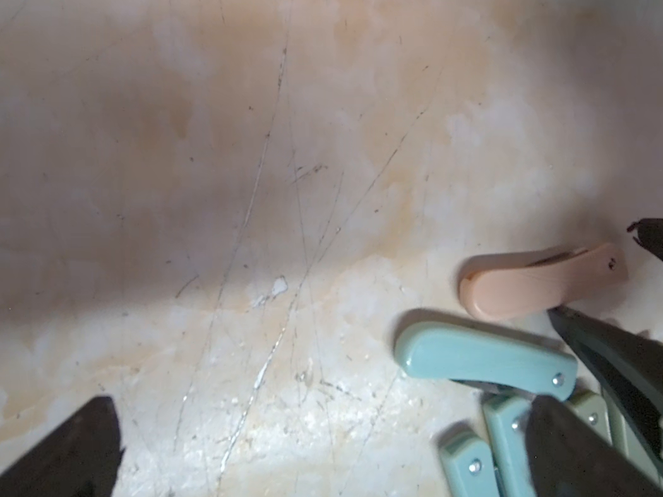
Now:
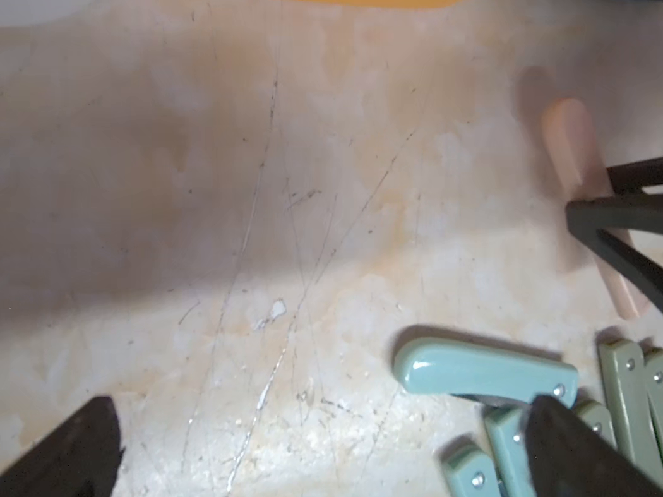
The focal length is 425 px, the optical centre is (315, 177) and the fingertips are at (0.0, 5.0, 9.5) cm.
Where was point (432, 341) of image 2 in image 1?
[435, 325]
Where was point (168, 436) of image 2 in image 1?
[161, 414]
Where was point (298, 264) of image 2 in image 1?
[301, 241]
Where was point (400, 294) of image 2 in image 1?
[404, 276]
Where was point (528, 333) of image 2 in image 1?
[529, 320]
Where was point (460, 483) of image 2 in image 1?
[457, 469]
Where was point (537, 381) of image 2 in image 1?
[537, 369]
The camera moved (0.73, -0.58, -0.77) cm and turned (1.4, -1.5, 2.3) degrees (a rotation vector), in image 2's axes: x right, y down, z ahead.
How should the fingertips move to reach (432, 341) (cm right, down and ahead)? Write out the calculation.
Match in image 1: (435, 325)
Lens distortion: small
Corrected for the turn = (435, 325) rotated by (-1.4, 1.5, -2.3) degrees = (454, 333)
Parallax in x = 454 - 432 = 22 px
Pixels from centre = 454 - 315 = 139 px
Depth = (focal length · move right - pixels from centre · move ahead) / parallax = (425 · 0.73 - 139 · (-0.77)) / 22 = (310.25 - (-107.03)) / 22 = 417.28 / 22 = 19.0 cm
Right of the camera ≈ 5.2 cm
Down from the camera ≈ 6.8 cm
Offset = (right, down, depth) - fingertips = (5.2, 6.8, 19.0) - (0.0, 5.0, 9.5) = (5.2, 1.8, 9.5) cm
Is that point where the fingertips would close? no
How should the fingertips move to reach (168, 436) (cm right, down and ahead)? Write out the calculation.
Match in image 1: (161, 414)
Lens distortion: small
Corrected for the turn = (161, 414) rotated by (-1.4, 1.5, -2.3) degrees = (181, 431)
Parallax in x = 181 - 168 = 13 px
Pixels from centre = 181 - 315 = -134 px
Depth = (focal length · move right - pixels from centre · move ahead) / parallax = (425 · 0.73 - (-134) · (-0.77)) / 13 = (310.25 - 103.18) / 13 = 207.07 / 13 = 15.9 cm
Right of the camera ≈ -5.5 cm
Down from the camera ≈ 9.1 cm
Offset = (right, down, depth) - fingertips = (-5.5, 9.1, 15.9) - (0.0, 5.0, 9.5) = (-5.5, 4.1, 6.4) cm
Is that point where the fingertips would close? no
